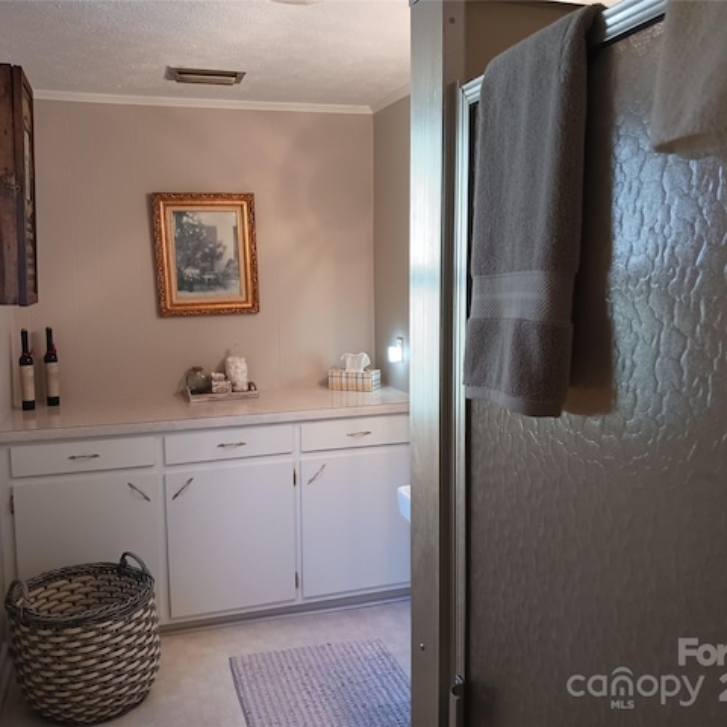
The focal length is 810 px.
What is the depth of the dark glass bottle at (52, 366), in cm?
336.1
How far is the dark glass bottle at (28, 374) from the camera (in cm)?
327.1
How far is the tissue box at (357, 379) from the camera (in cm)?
365.6
